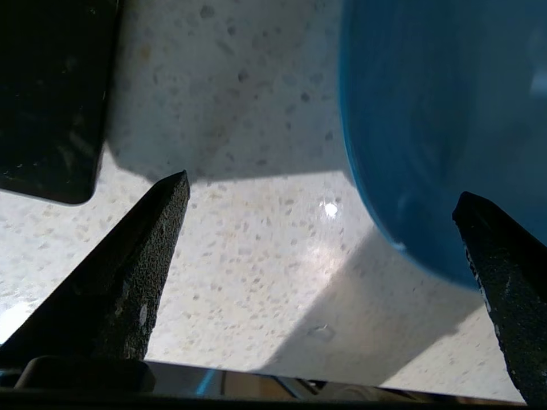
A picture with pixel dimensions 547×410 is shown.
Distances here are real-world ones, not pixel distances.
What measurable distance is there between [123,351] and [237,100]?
7.5 cm

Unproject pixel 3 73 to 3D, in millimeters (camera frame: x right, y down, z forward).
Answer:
(-70, -34, 98)

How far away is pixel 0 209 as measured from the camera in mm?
127

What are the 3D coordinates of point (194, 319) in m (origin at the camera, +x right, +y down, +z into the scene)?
(-0.037, 0.055, 0.176)

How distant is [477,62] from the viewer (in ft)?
0.365

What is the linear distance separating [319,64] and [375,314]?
0.136 metres

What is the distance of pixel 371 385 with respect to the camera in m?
0.241

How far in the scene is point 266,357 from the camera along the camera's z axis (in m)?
0.205

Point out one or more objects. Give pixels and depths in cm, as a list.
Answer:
- plate [493,114]: 12.3 cm

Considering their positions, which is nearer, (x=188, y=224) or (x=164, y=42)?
(x=164, y=42)

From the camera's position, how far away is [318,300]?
0.589ft

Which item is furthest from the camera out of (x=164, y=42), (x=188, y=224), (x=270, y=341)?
(x=270, y=341)

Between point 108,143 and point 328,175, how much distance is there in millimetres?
74

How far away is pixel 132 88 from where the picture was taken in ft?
0.353

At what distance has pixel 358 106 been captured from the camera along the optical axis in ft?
0.340

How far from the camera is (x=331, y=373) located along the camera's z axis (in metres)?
0.223

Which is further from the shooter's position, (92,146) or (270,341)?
(270,341)

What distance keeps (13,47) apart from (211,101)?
50 mm
